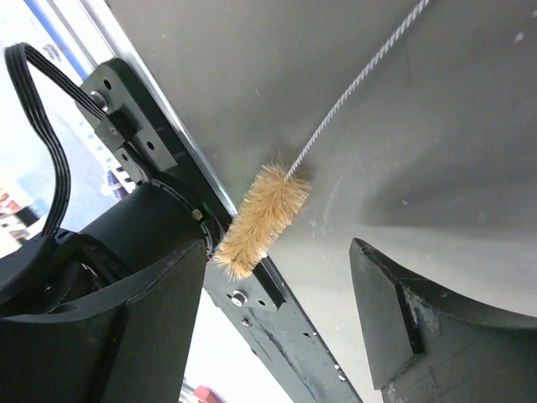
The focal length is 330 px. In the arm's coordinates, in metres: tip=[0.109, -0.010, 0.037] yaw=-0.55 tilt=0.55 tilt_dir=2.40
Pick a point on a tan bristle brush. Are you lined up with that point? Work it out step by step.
Tan bristle brush: at (277, 195)
Going straight down, the gripper lands at: (295, 217)
Offset right in the image ~ -0.011 m
Offset up in the image ~ 0.010 m
Image right, in the arm's axes = (cos(yaw), sin(yaw)) = (cos(-0.55), sin(-0.55)) = (0.853, -0.523)
Image up, in the arm's axes = (-sin(yaw), cos(yaw)) = (0.523, 0.853)
Move = offset right * image right + offset up * image up = -0.011 * (0.853, -0.523) + 0.010 * (0.523, 0.853) = (-0.004, 0.014) m
New position = tip + move = (0.109, -0.010) + (-0.004, 0.014) = (0.105, 0.004) m
Distance to move = sqrt((-0.004)**2 + 0.014**2) = 0.015 m
Lined up (within 0.02 m)? 0.015 < 0.02, so yes
